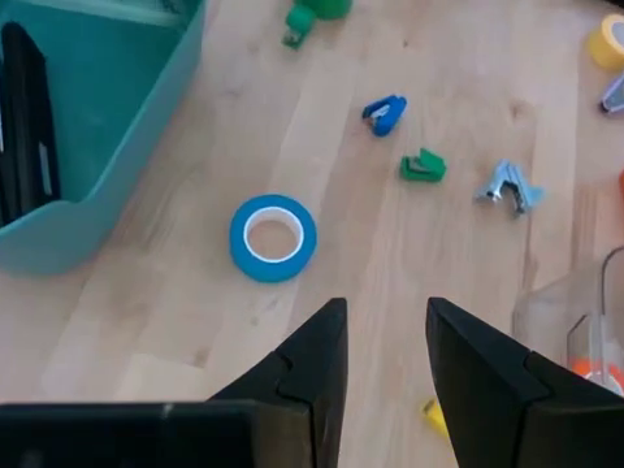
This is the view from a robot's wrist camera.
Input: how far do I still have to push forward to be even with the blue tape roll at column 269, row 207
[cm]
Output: 20.0
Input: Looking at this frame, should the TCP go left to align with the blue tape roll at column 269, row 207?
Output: Yes
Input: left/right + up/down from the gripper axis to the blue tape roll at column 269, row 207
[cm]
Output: 6.7 to the left; 2.8 down
